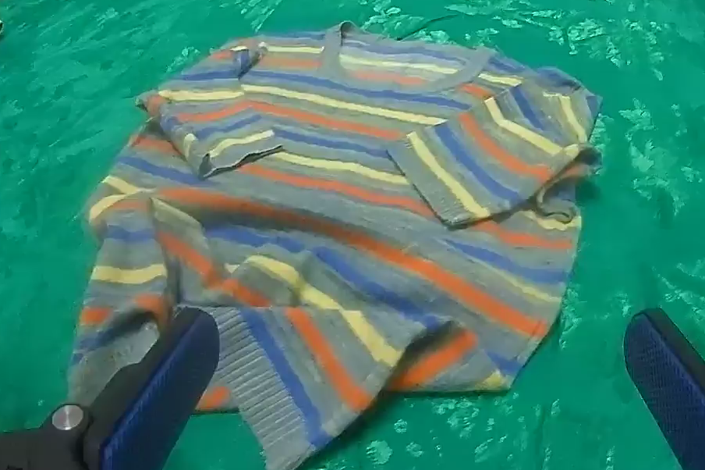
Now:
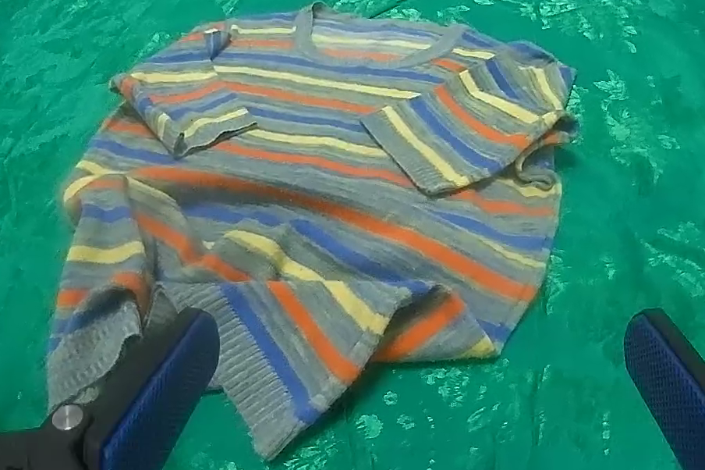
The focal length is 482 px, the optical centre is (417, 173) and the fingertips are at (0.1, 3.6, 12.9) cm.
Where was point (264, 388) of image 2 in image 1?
[278, 411]
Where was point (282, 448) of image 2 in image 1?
[293, 469]
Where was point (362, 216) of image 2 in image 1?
[382, 246]
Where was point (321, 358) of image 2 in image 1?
[335, 386]
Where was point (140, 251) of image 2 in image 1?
[163, 273]
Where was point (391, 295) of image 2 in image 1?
[406, 328]
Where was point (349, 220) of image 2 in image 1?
[370, 249]
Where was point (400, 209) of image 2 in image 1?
[420, 241]
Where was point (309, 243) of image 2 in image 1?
[329, 270]
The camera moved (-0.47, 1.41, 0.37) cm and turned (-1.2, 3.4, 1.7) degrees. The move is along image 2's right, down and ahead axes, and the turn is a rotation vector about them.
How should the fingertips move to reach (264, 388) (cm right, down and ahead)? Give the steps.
Same point in image 1: (278, 411)
Lens distortion: too large to triangulate
Estimated depth ~ 22.4 cm
Right of the camera ~ -8.0 cm
Down from the camera ~ 11.2 cm
From the fingertips = (right, down, depth) - fingertips = (-8.0, 11.2, 22.4) - (0.1, 3.6, 12.9) = (-8.1, 7.6, 9.5) cm
Between the fingers? no
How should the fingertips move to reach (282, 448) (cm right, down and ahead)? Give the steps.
Same point in image 1: (293, 469)
Lens distortion: too large to triangulate
Estimated depth ~ 20.2 cm
Right of the camera ~ -6.6 cm
Down from the camera ~ 13.5 cm
From the fingertips = (right, down, depth) - fingertips = (-6.6, 13.5, 20.2) - (0.1, 3.6, 12.9) = (-6.7, 9.9, 7.3) cm
Between the fingers? no
